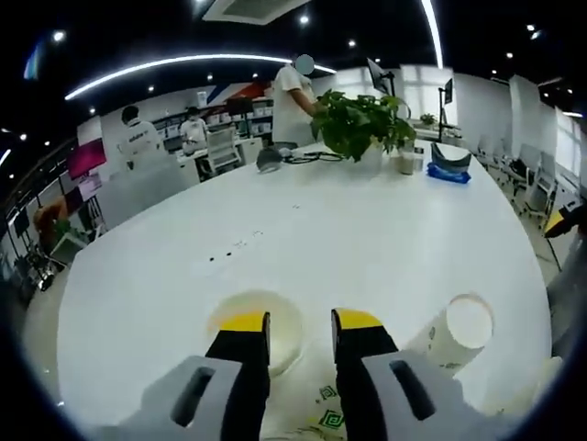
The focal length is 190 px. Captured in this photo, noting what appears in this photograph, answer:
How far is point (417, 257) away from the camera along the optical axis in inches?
10.34

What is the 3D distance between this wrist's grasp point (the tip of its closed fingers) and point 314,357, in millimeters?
100

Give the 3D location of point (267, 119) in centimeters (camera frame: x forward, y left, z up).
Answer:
(481.9, 84.0, 276.1)

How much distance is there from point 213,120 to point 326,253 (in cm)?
547.8

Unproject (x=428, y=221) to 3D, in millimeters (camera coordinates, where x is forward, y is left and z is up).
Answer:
(340, -275, -4)

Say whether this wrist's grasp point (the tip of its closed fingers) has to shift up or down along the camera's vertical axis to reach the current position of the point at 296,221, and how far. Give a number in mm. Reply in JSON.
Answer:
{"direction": "up", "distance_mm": 46}

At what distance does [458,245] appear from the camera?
0.261 meters

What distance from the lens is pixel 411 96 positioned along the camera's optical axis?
3766mm

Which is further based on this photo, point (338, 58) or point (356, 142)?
point (338, 58)

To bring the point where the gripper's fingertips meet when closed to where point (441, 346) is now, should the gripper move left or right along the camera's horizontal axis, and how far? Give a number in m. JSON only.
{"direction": "right", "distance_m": 0.108}

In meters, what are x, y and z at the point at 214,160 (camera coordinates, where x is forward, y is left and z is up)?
(2.553, 1.220, 0.868)

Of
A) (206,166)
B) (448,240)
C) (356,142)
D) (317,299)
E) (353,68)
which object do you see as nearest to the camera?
(317,299)

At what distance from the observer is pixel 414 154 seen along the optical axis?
57.6cm

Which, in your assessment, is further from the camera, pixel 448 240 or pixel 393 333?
pixel 448 240

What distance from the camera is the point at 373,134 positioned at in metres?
0.567

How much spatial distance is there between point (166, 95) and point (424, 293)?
228.60 inches

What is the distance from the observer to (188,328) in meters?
0.197

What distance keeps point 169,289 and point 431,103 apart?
588.6 cm

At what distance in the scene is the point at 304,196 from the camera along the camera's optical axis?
20.39 inches

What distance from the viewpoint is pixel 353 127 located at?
53.4 centimetres

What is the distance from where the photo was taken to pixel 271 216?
441 mm

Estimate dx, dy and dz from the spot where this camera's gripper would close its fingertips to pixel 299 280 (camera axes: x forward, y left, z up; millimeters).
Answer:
(139, -5, -35)

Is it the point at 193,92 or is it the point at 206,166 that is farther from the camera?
the point at 193,92

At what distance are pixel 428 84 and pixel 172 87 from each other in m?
6.717

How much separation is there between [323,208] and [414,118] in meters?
5.308

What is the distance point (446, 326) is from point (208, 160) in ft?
9.609

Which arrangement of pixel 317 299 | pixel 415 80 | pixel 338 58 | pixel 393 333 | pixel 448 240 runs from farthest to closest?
pixel 338 58, pixel 415 80, pixel 448 240, pixel 317 299, pixel 393 333
